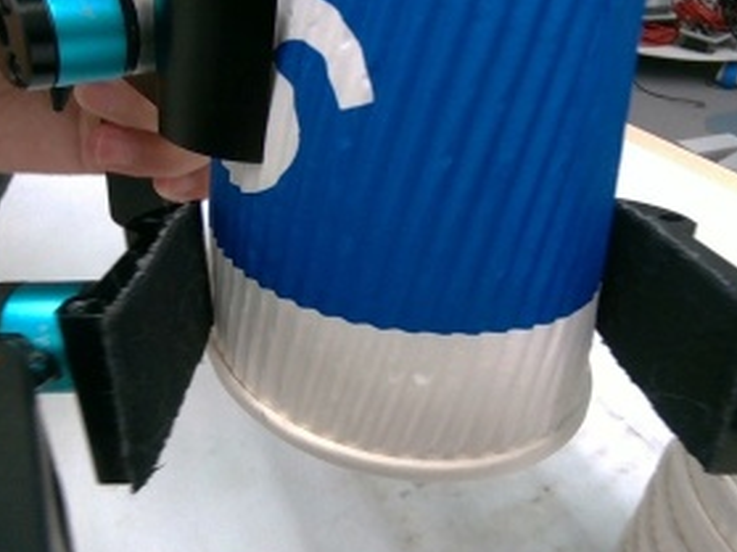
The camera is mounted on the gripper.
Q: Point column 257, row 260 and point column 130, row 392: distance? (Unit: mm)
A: 27
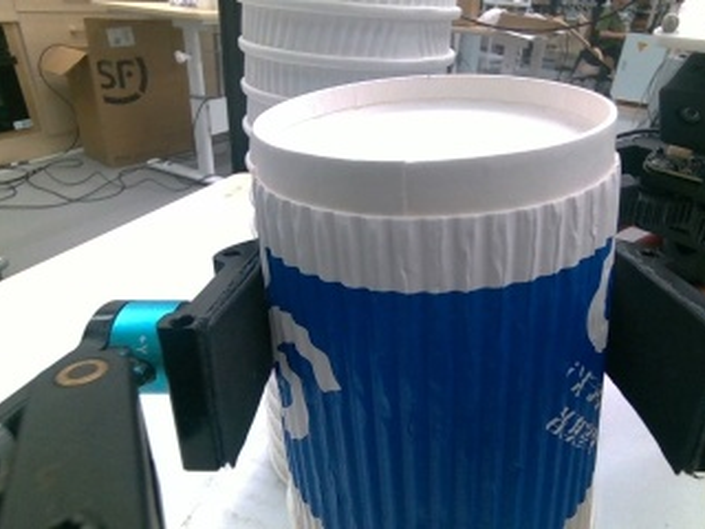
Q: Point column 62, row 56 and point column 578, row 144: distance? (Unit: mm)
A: 2740
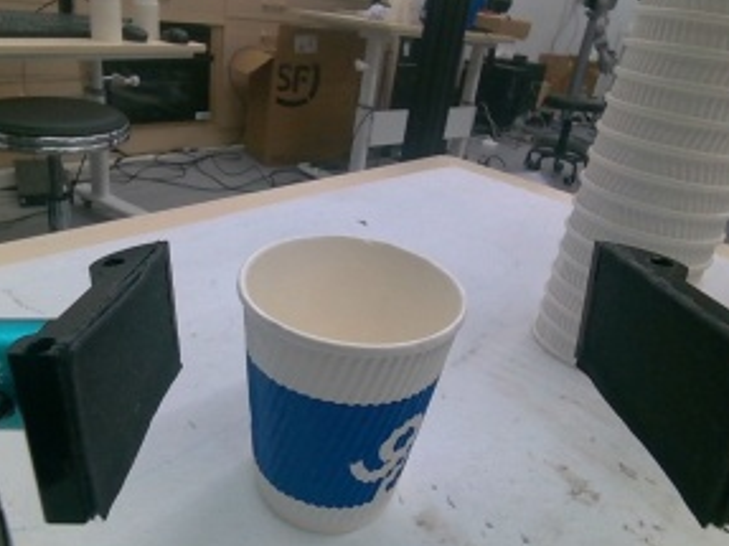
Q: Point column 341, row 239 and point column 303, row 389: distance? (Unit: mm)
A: 72
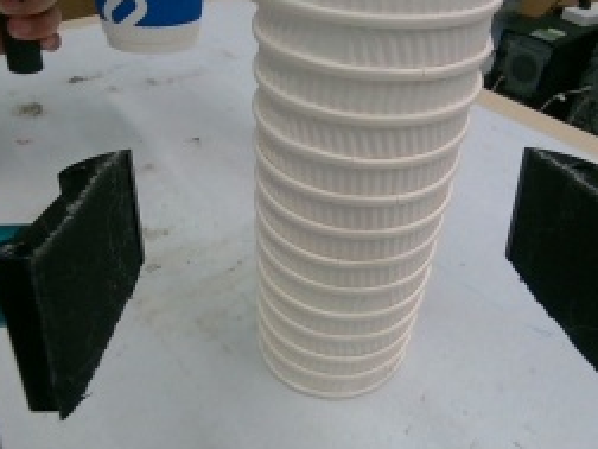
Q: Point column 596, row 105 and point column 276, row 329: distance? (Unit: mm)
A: 1731
